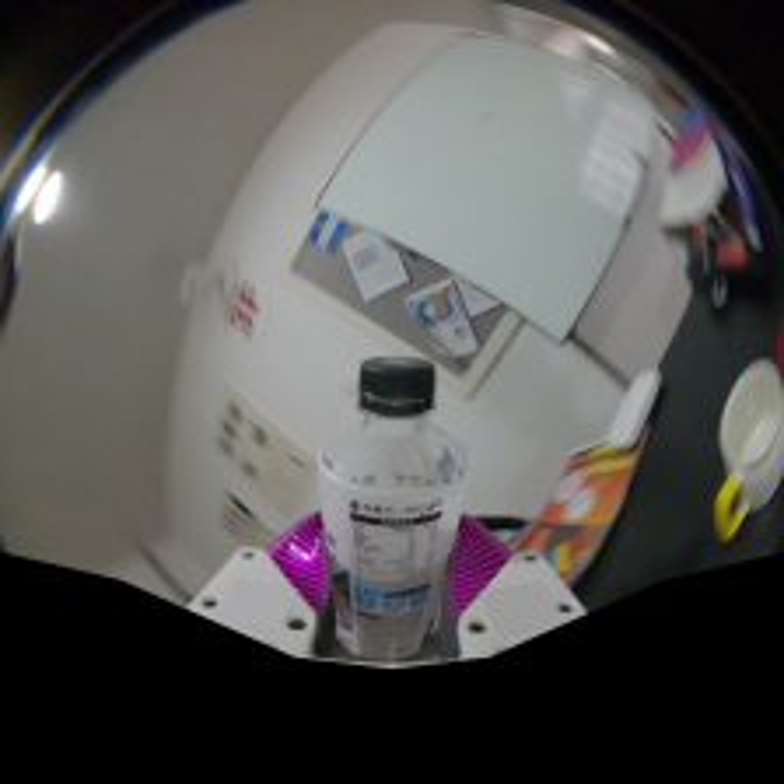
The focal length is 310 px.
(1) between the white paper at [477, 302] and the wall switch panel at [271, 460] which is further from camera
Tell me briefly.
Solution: The wall switch panel sits farther back.
